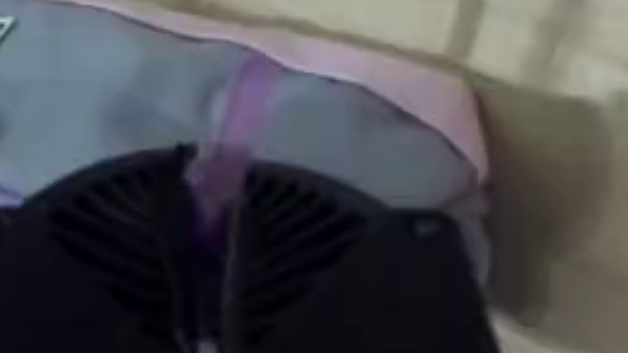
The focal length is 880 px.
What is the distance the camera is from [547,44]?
0.784 ft

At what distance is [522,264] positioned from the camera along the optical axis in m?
0.261

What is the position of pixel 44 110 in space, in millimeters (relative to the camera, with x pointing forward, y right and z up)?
(231, -73, 18)

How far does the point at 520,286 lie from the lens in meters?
0.264

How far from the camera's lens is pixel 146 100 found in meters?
0.227

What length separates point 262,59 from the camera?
0.777 ft

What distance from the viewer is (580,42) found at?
23.5 cm

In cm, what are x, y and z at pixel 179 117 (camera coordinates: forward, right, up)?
(22.4, -3.5, 1.5)

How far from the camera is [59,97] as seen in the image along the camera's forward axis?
0.233 meters

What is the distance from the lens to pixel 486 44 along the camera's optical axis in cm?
24.7

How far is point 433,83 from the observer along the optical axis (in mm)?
243

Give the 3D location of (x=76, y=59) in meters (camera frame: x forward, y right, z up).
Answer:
(0.249, -0.069, 0.034)
